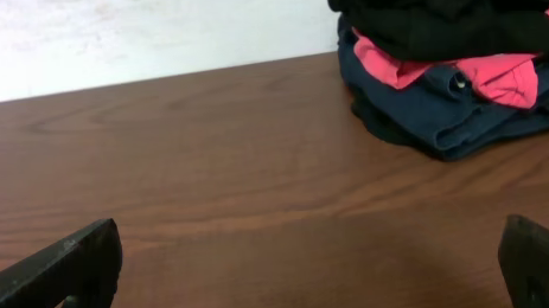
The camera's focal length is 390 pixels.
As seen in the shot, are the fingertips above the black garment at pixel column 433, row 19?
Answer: No
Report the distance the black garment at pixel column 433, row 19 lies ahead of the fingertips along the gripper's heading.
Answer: Around 0.270 m
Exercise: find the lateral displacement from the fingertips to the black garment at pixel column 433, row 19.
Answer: 0.110 m right
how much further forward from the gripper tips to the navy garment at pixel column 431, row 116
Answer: Around 0.242 m
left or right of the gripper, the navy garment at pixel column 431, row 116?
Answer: Right
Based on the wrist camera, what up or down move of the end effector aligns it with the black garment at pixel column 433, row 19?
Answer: 0.002 m up
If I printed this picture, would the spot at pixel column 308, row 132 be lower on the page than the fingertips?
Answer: No
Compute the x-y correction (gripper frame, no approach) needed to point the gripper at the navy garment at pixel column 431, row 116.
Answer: 0.110 m right, 0.080 m down
